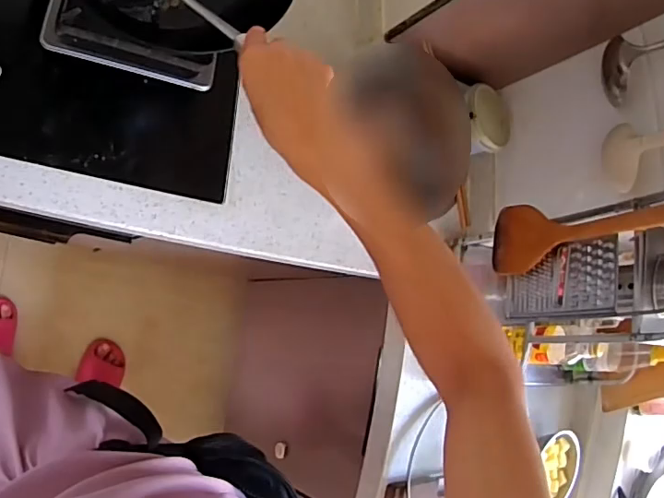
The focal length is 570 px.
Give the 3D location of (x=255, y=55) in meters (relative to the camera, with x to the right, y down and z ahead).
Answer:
(-0.056, -0.150, 0.421)

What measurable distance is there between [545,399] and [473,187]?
461 millimetres

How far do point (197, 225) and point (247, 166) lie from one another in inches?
4.16

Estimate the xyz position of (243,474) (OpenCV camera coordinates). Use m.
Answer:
(-0.074, 0.228, 0.539)

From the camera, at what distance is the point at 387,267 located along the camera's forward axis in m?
0.41

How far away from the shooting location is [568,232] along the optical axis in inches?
28.55

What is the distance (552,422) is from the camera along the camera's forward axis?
110.9 cm

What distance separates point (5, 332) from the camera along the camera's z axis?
1.19m

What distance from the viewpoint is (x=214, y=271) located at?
4.759 ft

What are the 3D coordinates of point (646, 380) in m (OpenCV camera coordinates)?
(0.613, 0.259, 0.930)

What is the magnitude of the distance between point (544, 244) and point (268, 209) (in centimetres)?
39.0

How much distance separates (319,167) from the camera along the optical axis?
0.41 metres

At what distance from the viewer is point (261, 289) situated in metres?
1.45

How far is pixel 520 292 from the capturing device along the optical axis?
2.543 ft

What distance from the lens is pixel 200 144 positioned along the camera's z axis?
700 millimetres
